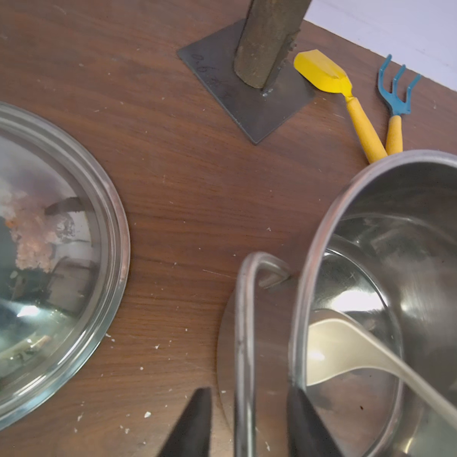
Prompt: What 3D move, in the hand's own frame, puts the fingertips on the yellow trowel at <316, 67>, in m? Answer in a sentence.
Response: The hand-frame displacement from the fingertips to the yellow trowel at <316, 67> is 0.109 metres to the right, 0.133 metres up and 0.404 metres forward.

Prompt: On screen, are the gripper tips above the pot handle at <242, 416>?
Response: Yes.

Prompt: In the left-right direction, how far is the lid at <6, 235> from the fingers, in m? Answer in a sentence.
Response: Taken left-right from the claw, the lid at <6, 235> is located 0.210 metres to the left.

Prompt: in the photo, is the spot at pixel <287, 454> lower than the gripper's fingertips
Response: Yes.

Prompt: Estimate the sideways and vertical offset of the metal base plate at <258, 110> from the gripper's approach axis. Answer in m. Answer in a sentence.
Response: In the tool frame, pointing the fingers straight at the metal base plate at <258, 110> calls for a shift of 0.017 metres to the right and 0.078 metres up.

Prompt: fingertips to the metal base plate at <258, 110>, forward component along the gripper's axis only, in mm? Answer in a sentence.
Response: The axial distance from the jaws to the metal base plate at <258, 110> is 350 millimetres.

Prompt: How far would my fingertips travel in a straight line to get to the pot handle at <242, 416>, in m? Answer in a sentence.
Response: From the fingertips, the distance to the pot handle at <242, 416> comes to 0.011 metres.

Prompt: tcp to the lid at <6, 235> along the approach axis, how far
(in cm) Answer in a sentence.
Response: Looking down the gripper's axis, the fingertips are behind the lid at <6, 235> by 13.9 centimetres.

